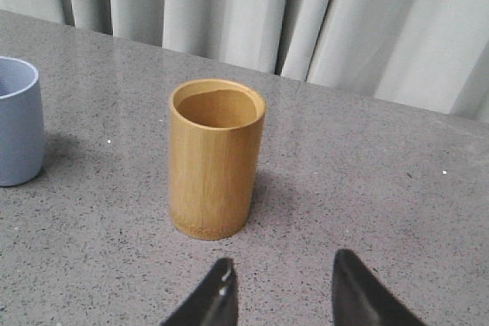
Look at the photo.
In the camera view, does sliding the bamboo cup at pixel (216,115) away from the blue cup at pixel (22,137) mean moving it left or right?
right
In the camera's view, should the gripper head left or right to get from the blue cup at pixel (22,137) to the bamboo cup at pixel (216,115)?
right
